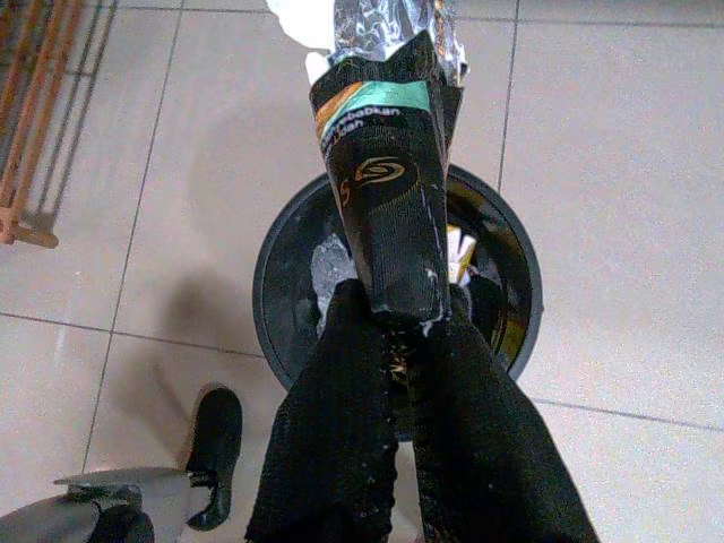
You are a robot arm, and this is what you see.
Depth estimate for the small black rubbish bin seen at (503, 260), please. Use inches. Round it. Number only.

18

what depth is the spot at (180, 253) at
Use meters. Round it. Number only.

0.71

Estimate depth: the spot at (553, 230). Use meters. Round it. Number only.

0.64

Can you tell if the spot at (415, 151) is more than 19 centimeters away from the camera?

No.

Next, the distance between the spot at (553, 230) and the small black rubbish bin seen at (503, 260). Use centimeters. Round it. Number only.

23

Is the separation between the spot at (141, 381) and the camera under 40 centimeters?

No.

